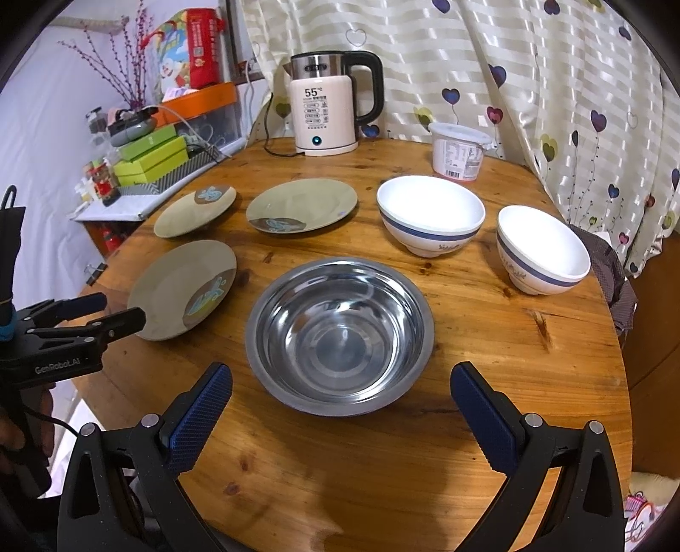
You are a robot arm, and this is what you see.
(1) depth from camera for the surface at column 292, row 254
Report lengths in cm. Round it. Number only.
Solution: 29
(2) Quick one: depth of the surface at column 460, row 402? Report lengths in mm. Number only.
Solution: 93
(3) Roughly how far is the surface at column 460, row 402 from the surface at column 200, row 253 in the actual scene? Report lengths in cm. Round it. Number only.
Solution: 31
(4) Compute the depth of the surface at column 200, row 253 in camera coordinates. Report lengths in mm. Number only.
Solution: 291
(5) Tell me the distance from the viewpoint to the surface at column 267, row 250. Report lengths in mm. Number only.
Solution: 297
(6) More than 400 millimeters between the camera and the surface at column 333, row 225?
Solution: No.
